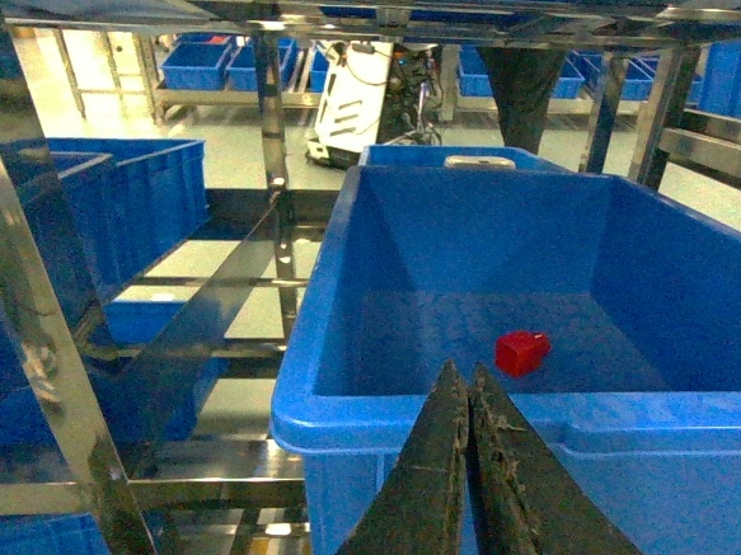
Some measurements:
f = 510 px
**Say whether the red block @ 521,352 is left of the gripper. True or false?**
False.

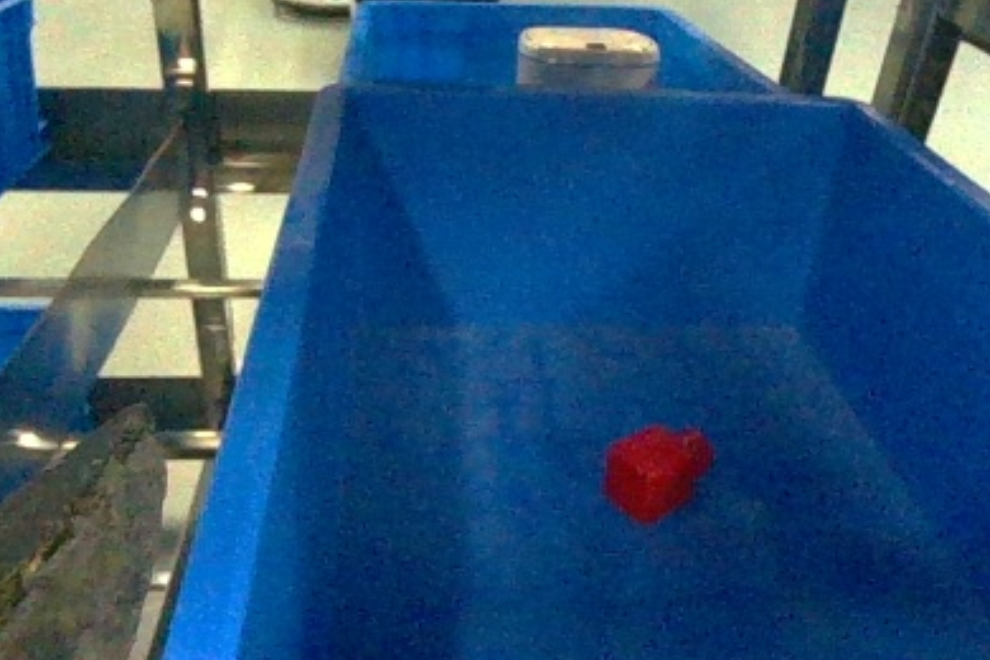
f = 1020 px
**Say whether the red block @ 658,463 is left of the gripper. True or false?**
False.

